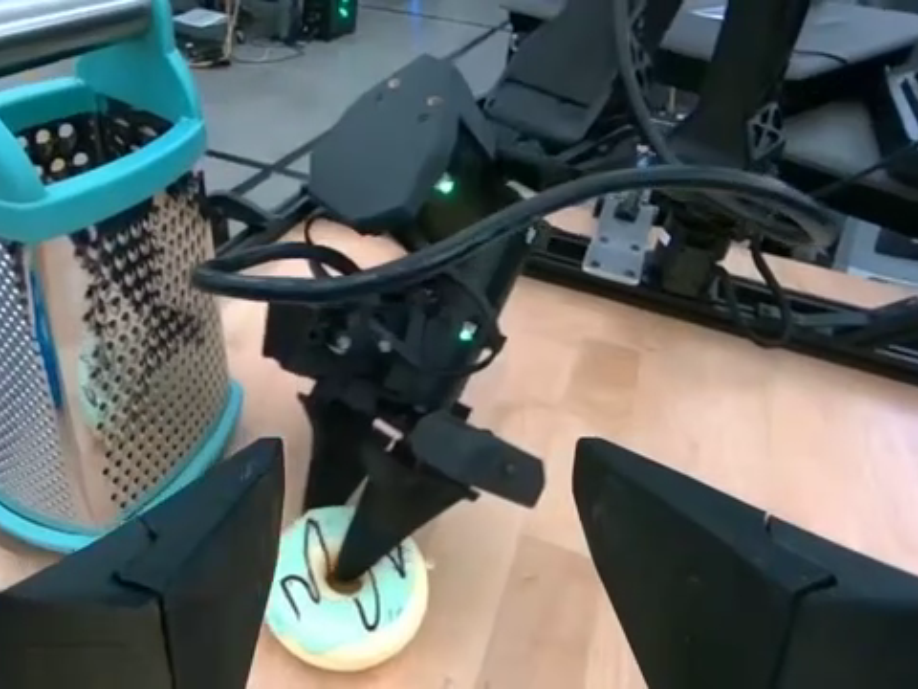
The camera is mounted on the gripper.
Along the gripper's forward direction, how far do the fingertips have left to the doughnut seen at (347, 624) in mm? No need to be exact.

Still 126 mm.

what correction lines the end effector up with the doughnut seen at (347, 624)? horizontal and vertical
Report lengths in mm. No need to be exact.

Translate 21 mm left and 158 mm down.

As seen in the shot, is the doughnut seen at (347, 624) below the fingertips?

Yes.

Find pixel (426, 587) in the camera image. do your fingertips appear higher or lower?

The fingertips are higher in the camera image.

